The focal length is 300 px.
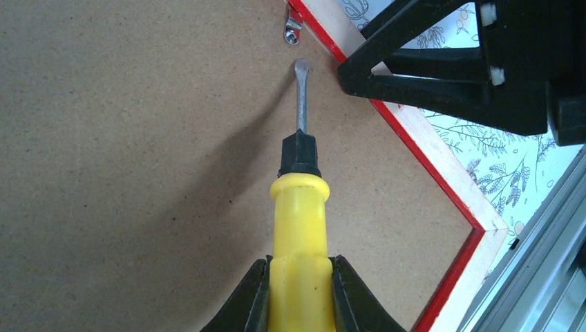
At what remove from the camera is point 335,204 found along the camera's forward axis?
0.151 meters

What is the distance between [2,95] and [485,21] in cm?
16.0

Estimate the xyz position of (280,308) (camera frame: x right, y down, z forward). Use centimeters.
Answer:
(-0.3, 3.4, 7.0)

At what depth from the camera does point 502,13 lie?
0.089 meters

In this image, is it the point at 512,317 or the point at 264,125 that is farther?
the point at 512,317

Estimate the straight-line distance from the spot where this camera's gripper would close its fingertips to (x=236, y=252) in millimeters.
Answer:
40

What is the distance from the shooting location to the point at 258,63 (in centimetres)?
13.4

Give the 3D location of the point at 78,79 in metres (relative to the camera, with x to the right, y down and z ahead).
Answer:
(-0.078, -0.031, 0.106)

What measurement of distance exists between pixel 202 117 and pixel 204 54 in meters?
0.026

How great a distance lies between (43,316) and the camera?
0.101 metres

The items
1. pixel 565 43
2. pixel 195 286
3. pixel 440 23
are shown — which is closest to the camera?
pixel 565 43

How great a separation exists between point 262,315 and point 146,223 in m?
0.073

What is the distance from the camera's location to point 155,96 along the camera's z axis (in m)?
0.116

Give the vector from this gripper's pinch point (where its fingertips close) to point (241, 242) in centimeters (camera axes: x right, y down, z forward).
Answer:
(-2.4, -0.2, 3.2)

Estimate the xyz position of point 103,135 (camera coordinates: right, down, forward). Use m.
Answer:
(-0.070, -0.011, 0.109)

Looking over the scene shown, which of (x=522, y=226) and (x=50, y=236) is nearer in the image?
(x=50, y=236)

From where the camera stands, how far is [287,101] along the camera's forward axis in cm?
14.1

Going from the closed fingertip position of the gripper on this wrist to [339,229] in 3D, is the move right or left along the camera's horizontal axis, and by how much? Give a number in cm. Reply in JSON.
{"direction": "right", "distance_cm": 2.1}

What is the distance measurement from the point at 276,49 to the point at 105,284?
0.118 meters

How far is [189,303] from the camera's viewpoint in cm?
11.7

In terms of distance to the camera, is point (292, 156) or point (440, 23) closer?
point (292, 156)

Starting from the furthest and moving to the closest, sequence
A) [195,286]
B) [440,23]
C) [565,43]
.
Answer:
[440,23] → [195,286] → [565,43]

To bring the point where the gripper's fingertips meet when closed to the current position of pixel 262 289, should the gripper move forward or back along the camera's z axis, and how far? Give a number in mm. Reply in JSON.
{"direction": "back", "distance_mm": 26}

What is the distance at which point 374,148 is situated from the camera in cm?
16.2

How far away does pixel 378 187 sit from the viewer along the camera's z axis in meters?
0.162

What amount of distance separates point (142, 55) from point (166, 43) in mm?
11

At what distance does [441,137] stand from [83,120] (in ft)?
0.606
